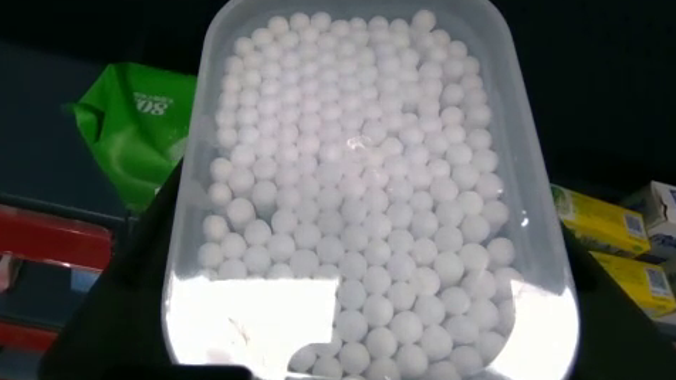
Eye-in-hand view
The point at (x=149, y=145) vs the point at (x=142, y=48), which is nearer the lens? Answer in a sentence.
Between the point at (x=149, y=145) and the point at (x=142, y=48), the one that comes first in depth is the point at (x=149, y=145).
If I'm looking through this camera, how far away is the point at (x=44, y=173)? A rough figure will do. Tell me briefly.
The point at (x=44, y=173) sits 319 mm from the camera.
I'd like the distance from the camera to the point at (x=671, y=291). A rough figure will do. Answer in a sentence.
Relative to the camera, the point at (x=671, y=291) sits at a depth of 388 mm.
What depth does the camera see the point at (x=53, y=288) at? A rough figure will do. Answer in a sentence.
The point at (x=53, y=288) has a depth from the camera of 657 mm.
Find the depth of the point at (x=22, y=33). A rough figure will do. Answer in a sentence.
From where the picture was taken, the point at (x=22, y=33) is about 365 mm away.
